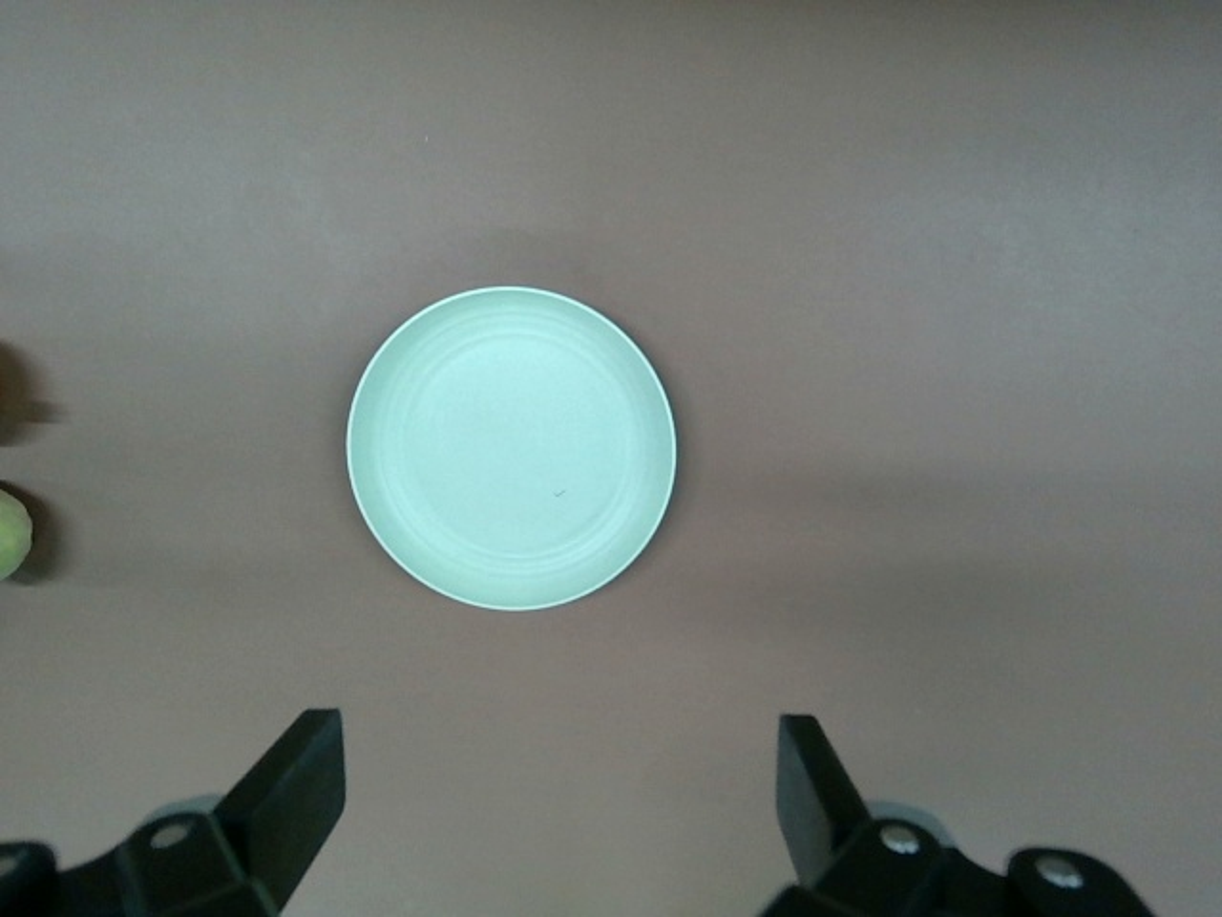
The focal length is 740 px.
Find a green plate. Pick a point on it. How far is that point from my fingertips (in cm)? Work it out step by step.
Where the fingertips would meet: pixel (567, 730), depth ≈ 16.4 cm
Green plate: pixel (510, 425), depth ≈ 52.6 cm
Forward = object depth - fingertip depth = 52.6 - 16.4 = 36.2 cm
Right of the fingertips ≈ -6.4 cm
Down from the fingertips ≈ -8.6 cm
Straight-line distance = sqrt(forward^2 + right^2 + down^2) = sqrt(36.2^2 + (-6.4)^2 + (-8.6)^2) = 37.8 cm
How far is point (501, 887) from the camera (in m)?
0.598
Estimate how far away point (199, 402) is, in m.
0.526
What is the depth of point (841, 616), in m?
0.557
